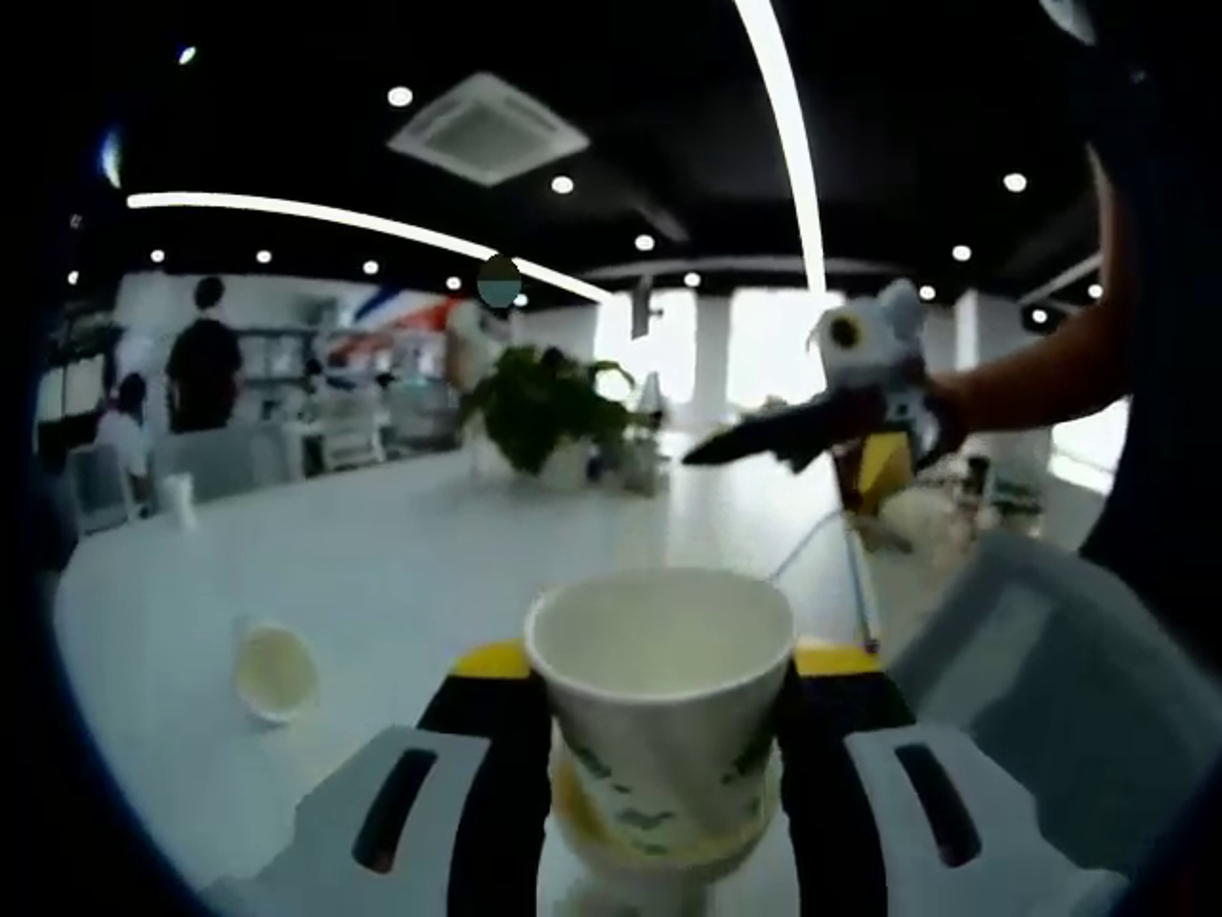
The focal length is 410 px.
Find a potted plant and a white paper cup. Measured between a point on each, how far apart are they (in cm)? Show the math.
Potted plant: at (541, 405), depth ≈ 70.9 cm
White paper cup: at (659, 663), depth ≈ 12.0 cm
Offset across the image ≈ 26.9 cm
Depth offset = 70.9 - 12.0 = 58.9 cm
Straight-line distance = sqrt(offset across the image^2 + depth offset^2) = sqrt(26.9^2 + 58.9^2) = 64.8 cm
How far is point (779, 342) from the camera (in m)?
4.924
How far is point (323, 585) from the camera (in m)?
0.342
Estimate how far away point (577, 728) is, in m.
0.078
